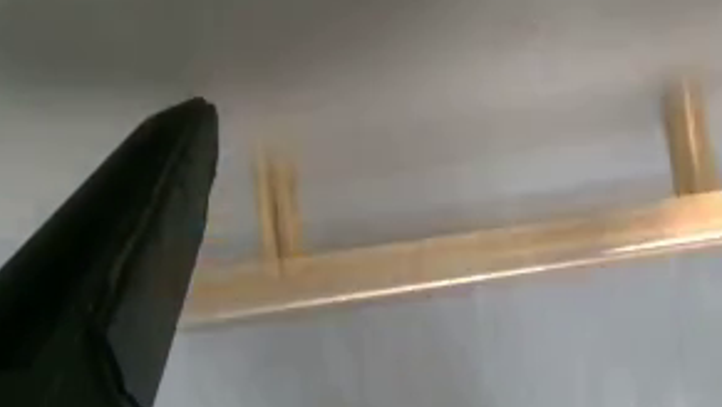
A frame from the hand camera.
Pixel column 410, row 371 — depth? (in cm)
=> 65cm.
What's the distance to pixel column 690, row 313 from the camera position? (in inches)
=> 24in.
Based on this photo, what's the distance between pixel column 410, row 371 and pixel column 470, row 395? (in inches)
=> 2in.
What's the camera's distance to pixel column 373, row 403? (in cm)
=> 65cm.
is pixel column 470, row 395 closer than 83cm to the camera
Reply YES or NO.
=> YES.
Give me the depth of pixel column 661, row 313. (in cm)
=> 61cm.
